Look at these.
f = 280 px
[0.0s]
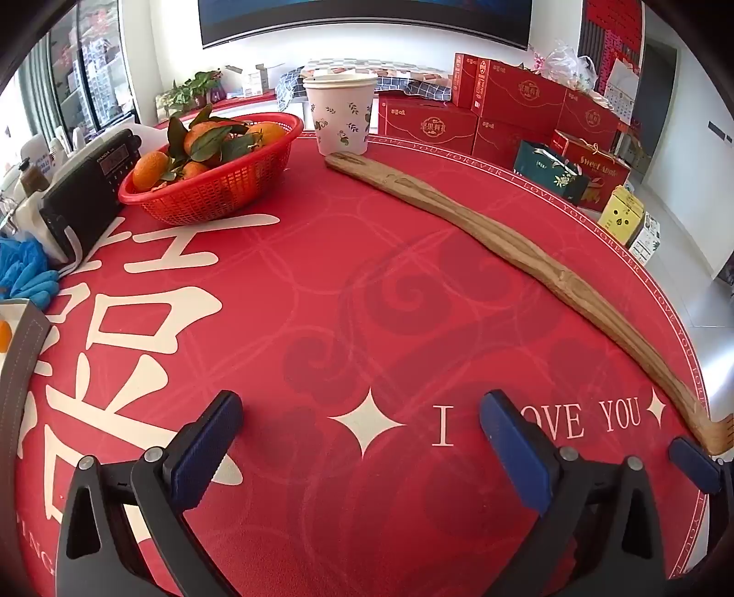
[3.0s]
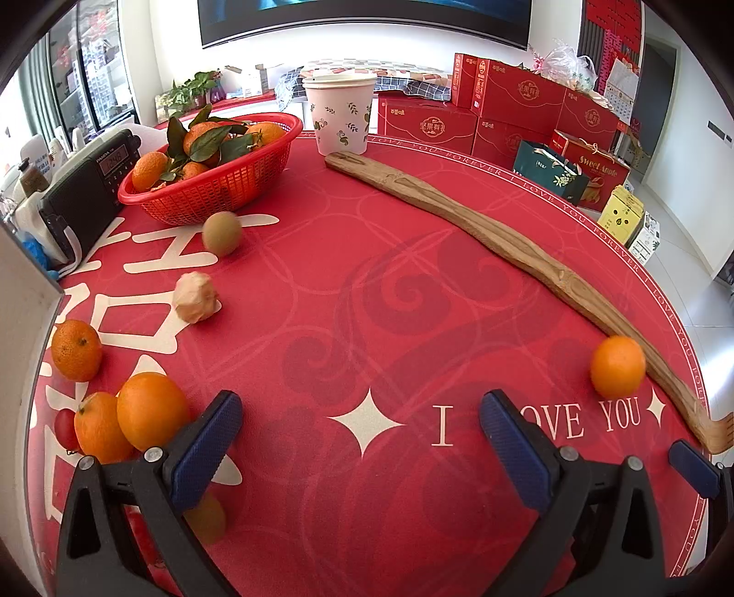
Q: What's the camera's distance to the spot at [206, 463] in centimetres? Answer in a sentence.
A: In this image, the depth of the spot at [206, 463] is roughly 7.4 cm.
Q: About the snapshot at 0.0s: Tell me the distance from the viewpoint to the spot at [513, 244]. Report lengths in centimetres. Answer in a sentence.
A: The camera's distance to the spot at [513, 244] comes out to 16.2 cm.
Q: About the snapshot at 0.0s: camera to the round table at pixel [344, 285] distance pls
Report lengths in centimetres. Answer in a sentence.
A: The round table at pixel [344, 285] sits 15.1 cm from the camera.
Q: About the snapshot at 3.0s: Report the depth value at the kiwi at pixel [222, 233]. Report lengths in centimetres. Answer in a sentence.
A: Relative to the camera, the kiwi at pixel [222, 233] sits at a depth of 15.0 cm.
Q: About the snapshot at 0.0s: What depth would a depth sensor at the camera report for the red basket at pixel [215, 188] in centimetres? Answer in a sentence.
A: Looking through the camera, the red basket at pixel [215, 188] is about 15.6 cm away.
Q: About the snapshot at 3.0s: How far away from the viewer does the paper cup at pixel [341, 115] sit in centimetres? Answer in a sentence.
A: The photo places the paper cup at pixel [341, 115] at a depth of 20.9 cm.
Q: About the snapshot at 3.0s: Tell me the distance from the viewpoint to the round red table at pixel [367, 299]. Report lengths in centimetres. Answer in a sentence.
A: The photo places the round red table at pixel [367, 299] at a depth of 14.6 cm.
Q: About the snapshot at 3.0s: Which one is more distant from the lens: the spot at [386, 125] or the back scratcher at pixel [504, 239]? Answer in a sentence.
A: Of the spot at [386, 125] and the back scratcher at pixel [504, 239], the one farther from the camera is the spot at [386, 125].
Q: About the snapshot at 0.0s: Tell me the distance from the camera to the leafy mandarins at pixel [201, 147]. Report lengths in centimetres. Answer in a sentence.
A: The leafy mandarins at pixel [201, 147] lie at roughly 15.0 cm from the camera.
